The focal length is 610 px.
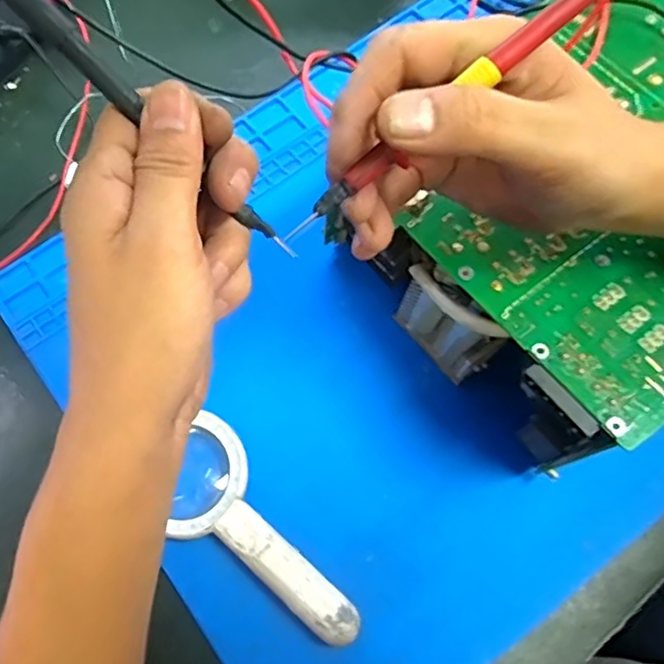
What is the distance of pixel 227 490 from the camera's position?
1.213 feet

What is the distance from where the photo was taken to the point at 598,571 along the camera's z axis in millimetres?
383

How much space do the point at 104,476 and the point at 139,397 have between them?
0.032m

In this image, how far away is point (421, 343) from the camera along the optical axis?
42.8 centimetres

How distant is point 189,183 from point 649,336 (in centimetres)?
23.3

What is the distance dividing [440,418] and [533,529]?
0.084 meters

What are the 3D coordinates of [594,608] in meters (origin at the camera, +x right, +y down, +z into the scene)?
(0.150, 0.163, 0.381)

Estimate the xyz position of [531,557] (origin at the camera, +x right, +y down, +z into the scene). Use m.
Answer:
(0.117, 0.136, 0.385)

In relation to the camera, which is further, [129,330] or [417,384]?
[417,384]

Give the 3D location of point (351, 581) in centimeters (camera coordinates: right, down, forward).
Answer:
(0.9, 15.4, 37.6)

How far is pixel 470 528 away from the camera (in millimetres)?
392

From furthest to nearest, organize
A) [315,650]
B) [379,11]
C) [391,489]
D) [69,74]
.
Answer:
[379,11], [69,74], [391,489], [315,650]

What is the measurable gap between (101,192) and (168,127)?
0.105 feet

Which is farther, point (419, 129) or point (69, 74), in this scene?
point (69, 74)

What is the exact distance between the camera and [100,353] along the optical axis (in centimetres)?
18.4

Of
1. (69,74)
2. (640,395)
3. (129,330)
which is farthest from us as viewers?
(69,74)

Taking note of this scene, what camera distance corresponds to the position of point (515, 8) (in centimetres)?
54.2

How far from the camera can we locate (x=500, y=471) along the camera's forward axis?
403mm

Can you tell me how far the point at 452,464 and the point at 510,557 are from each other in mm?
63

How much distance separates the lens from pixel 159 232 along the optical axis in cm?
18.4

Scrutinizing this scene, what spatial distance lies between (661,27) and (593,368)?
8.50 inches

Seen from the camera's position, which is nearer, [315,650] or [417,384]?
[315,650]

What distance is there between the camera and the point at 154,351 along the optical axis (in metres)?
0.183
